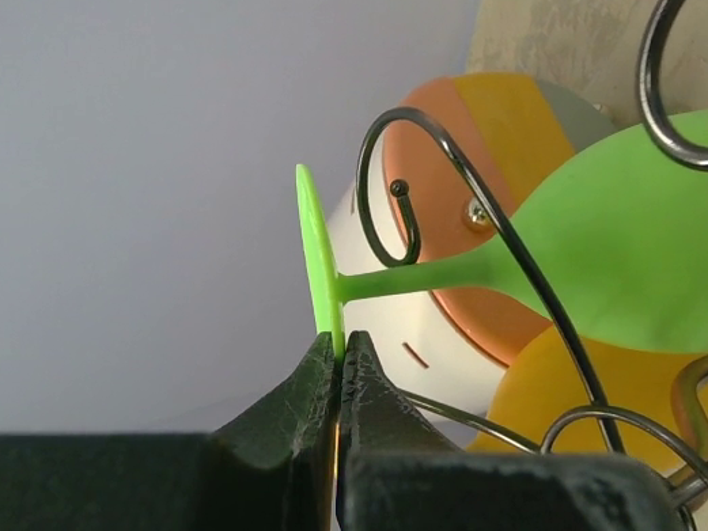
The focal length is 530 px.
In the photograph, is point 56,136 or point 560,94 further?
point 56,136

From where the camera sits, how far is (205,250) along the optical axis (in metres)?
0.569

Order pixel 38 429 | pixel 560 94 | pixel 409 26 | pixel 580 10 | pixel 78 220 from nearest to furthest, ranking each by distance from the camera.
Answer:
pixel 560 94, pixel 580 10, pixel 78 220, pixel 409 26, pixel 38 429

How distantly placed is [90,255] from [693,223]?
51.0cm

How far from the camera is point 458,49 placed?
0.578 meters

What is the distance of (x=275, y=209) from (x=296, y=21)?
0.640ft

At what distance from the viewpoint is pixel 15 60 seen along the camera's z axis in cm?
40.5

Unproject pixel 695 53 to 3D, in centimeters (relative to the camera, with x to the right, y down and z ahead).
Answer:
(25.2, -15.7, 37.4)

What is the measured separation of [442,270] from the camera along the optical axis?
0.499ft

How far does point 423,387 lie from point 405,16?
0.376m

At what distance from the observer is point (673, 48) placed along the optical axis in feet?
1.264

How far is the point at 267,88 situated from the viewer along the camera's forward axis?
0.507 meters

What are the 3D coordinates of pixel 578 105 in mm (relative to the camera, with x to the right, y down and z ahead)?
(174, -124, 398)

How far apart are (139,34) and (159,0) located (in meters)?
0.032

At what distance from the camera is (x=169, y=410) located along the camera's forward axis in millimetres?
663

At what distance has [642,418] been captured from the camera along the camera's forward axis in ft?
0.386

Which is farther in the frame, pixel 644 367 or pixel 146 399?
pixel 146 399

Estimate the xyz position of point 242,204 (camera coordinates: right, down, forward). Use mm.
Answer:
(-117, -64, 560)

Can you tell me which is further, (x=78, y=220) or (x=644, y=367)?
(x=78, y=220)

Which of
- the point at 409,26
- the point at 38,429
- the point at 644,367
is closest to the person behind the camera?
the point at 644,367

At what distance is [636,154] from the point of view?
0.146 m

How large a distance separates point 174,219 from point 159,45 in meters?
0.166

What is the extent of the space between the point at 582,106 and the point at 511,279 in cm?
30.9
